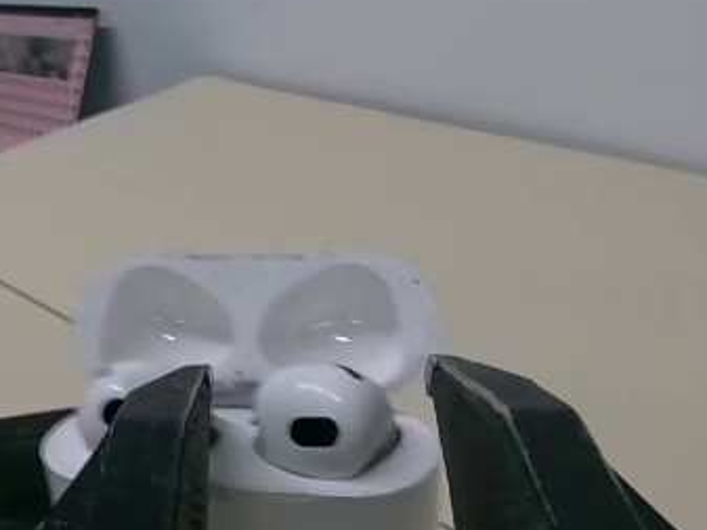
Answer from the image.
[INFO] distance the earbud @ 324,417 to the lid @ 248,315: 1.9 cm
[INFO] the earbud @ 324,417 width across: 1.7 cm
[INFO] the earbud @ 324,417 depth: 10.0 cm
[INFO] the lid z distance from camera: 11.1 cm
